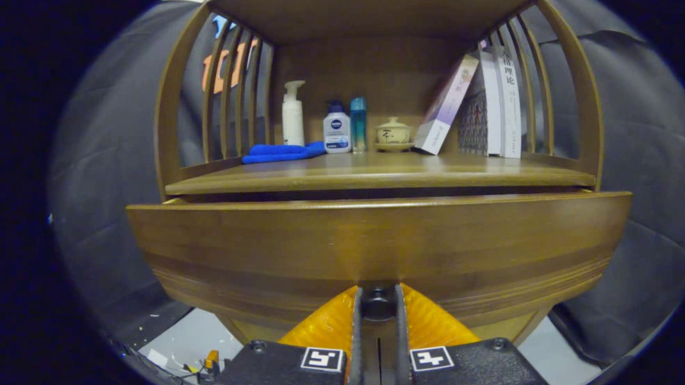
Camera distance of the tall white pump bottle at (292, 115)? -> 17.7 in
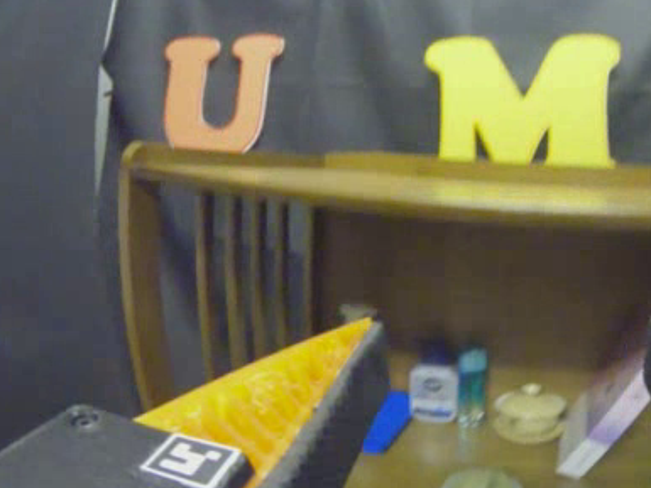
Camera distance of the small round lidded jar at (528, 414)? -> 23.0 in
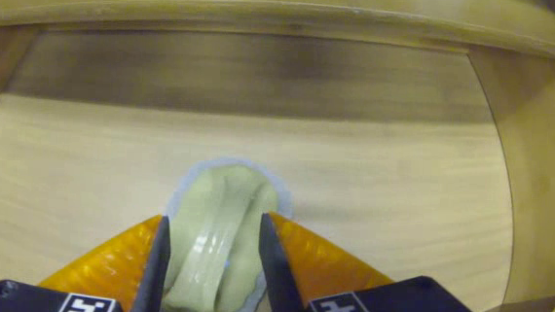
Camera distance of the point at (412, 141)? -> 9.7 in
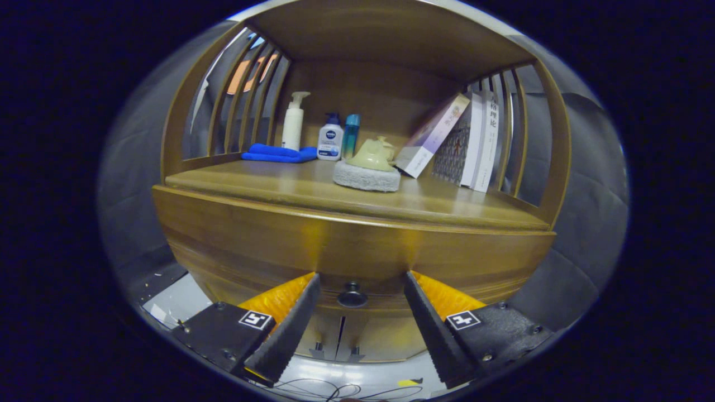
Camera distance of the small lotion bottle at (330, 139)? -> 16.1 in
